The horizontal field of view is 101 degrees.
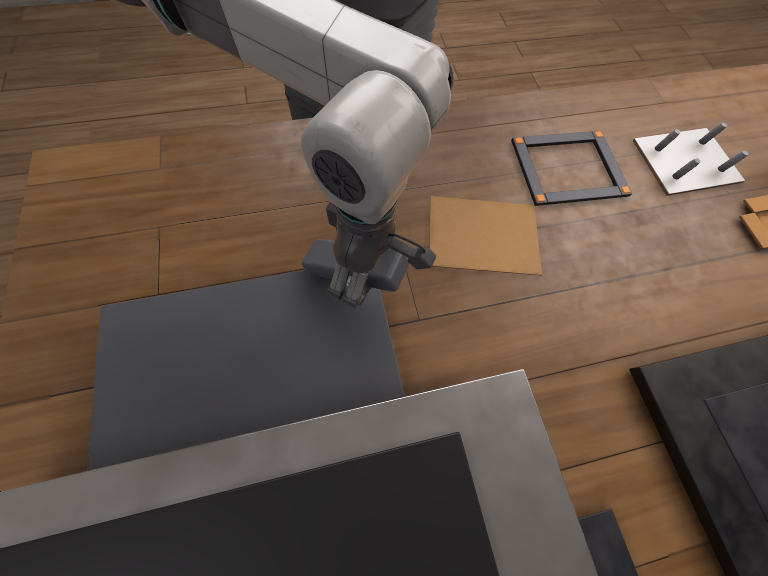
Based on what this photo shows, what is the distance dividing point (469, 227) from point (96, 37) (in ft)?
8.22

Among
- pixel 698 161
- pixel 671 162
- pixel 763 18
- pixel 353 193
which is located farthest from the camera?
pixel 763 18

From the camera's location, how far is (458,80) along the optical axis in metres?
1.84

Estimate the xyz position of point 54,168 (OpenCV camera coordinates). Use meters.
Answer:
(-0.664, -0.241, 0.641)

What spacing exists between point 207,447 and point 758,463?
30.28 inches

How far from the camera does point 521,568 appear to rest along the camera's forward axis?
256mm

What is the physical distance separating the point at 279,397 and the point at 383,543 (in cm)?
25.7

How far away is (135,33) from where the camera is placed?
1.83 metres

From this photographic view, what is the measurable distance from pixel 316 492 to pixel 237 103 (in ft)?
6.45

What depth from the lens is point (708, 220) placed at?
0.68 metres

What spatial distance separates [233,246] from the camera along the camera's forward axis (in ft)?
1.98

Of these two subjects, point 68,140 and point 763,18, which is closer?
point 68,140

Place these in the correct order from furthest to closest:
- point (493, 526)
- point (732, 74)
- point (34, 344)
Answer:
point (732, 74) → point (34, 344) → point (493, 526)

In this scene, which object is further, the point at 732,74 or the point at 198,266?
the point at 732,74

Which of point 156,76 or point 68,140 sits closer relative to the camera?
point 68,140

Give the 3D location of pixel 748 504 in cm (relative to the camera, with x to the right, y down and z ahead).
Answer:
(53.8, 32.0, 47.0)

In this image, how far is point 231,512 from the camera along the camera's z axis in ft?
0.84

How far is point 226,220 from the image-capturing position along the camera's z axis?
621 mm

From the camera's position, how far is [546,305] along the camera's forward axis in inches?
23.42

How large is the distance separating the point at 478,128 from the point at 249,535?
816 millimetres

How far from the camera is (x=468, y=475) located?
275mm

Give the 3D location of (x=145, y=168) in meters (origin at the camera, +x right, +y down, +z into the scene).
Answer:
(-0.489, -0.245, 0.653)

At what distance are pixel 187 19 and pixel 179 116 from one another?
1701 millimetres
